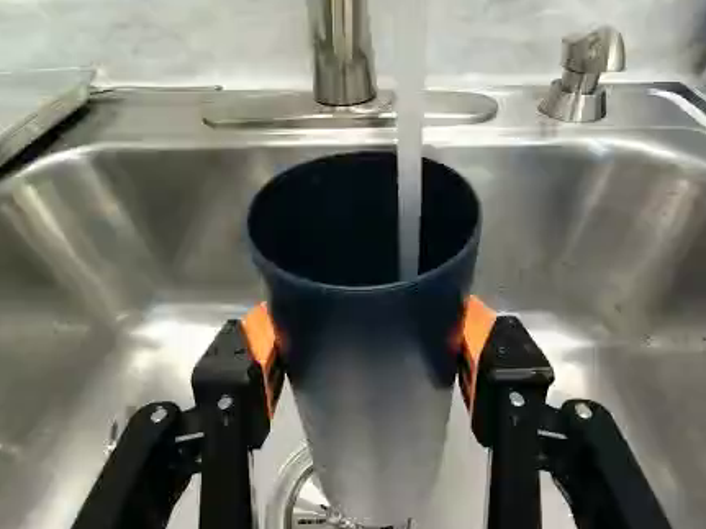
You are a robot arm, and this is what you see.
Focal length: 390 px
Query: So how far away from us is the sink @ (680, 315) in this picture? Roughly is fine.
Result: approximately 292 mm
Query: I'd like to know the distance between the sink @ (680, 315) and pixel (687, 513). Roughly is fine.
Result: approximately 140 mm
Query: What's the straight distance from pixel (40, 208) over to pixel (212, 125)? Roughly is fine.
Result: approximately 155 mm
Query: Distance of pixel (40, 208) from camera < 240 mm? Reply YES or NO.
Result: NO
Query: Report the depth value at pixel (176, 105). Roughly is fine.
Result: approximately 379 mm
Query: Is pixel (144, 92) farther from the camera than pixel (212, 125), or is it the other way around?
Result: pixel (144, 92)
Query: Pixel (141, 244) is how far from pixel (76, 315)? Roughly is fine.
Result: approximately 83 mm
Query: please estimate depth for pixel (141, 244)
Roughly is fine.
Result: approximately 393 mm
